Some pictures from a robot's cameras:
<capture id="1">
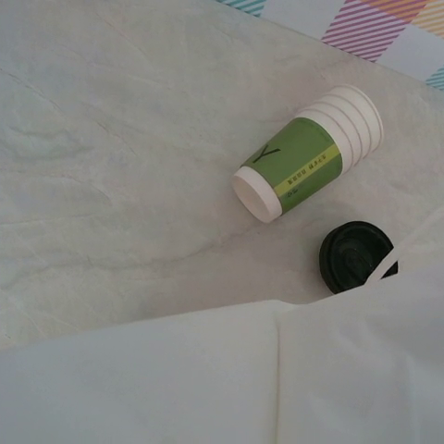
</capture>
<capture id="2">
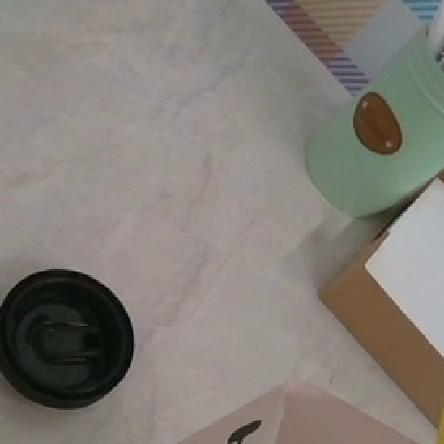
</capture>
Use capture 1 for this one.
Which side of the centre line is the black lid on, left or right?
right
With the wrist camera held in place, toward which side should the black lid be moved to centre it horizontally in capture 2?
right
